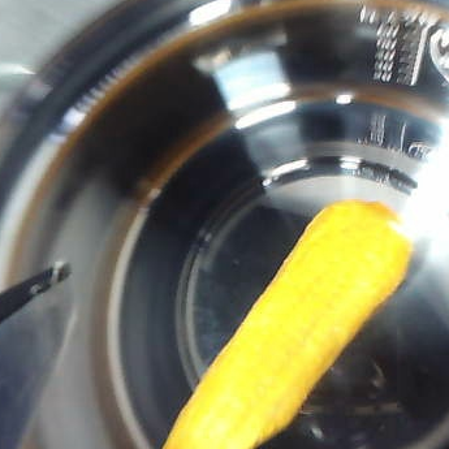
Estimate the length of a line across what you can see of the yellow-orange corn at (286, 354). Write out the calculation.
Actual span ≈ 3.4 cm
Opposite edges: (243, 321), (319, 380)
Apparent span = √((319 − 243)² + (380 − 321)²) = 96 px
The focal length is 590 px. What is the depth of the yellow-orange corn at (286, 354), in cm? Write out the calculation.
Distance from the camera = focal length × actual span ÷ apparent span = 590 × 3.4 ÷ 96 = 20.9 cm
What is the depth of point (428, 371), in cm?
26.6
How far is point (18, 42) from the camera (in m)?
0.374
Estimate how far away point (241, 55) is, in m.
0.230
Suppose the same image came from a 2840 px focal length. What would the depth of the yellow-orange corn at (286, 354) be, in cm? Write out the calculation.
Distance from the camera = focal length × actual span ÷ apparent span = 2840 × 3.4 ÷ 96 = 100.6 cm
